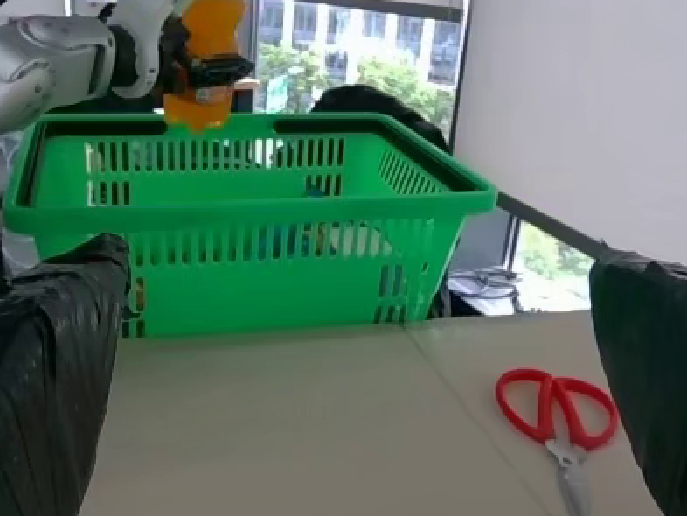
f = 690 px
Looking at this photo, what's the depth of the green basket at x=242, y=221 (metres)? 0.488 metres or so.
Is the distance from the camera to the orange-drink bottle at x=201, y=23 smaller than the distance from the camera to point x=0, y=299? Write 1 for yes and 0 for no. 0
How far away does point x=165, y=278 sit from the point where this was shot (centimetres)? Its depth is about 51.8 centimetres.
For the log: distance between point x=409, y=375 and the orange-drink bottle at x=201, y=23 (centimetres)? approx 30.6 centimetres
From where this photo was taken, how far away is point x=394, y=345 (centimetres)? Looks like 58.5 centimetres.
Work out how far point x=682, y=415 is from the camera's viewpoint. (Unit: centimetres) Close to 8.1 centimetres.
